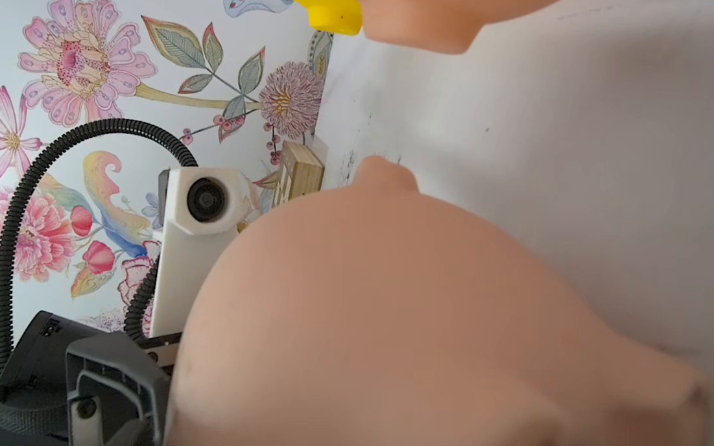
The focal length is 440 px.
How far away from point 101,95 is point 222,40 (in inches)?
6.33

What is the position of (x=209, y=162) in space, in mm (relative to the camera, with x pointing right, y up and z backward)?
(-197, 76, -558)

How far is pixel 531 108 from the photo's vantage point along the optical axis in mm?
145

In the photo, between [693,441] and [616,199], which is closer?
[693,441]

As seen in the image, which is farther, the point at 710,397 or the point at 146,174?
the point at 146,174

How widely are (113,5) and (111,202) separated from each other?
8.94 inches

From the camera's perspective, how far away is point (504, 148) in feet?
0.52

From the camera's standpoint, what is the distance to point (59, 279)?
0.56 metres

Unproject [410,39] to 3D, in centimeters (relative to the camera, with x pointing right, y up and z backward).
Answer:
(1.4, 4.5, -11.5)

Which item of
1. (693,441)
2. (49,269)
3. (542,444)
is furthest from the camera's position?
(49,269)

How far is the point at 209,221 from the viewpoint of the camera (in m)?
0.20

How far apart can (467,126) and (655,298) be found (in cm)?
9.8

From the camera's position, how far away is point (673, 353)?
0.318 ft

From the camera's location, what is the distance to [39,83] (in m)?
0.48

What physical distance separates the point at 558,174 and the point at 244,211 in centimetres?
13.8

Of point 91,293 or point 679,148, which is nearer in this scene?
point 679,148

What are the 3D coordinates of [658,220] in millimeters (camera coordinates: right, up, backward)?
(65, 1, -102)

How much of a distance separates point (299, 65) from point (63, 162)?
0.32 metres

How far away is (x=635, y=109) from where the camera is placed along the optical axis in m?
0.11

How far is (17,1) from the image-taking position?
1.473 ft

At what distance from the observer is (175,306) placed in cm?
20.1

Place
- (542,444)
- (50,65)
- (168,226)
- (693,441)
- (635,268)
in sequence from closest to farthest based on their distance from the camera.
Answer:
(542,444), (693,441), (635,268), (168,226), (50,65)

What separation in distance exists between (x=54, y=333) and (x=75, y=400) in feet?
0.38
